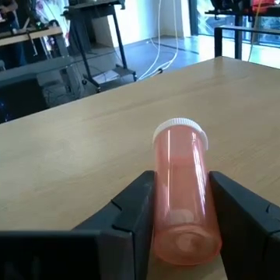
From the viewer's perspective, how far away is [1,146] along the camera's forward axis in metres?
0.18

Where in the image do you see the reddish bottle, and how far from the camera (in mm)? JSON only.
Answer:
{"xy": [178, 156], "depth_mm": 110}

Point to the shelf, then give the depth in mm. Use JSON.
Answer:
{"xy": [8, 37], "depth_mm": 1986}

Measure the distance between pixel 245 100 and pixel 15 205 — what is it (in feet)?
0.51

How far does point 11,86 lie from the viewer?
2.22 meters

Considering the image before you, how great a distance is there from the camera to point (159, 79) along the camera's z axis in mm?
249

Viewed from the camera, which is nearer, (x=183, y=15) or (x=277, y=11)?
(x=277, y=11)

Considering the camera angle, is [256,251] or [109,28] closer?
[256,251]

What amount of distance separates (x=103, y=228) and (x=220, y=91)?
165 millimetres

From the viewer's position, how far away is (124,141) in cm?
15.8

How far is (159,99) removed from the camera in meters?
0.20

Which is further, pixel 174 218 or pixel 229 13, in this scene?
pixel 229 13

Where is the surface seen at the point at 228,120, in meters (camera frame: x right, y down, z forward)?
(0.056, -0.012, 0.156)

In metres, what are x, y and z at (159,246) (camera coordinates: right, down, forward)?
(0.007, 0.039, 0.091)

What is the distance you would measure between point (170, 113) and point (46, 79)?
2.90m

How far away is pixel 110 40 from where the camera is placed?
12.399 feet

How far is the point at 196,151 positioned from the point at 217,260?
0.04 meters

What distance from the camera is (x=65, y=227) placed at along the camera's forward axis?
10.5cm

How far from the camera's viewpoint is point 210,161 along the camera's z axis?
0.12 m
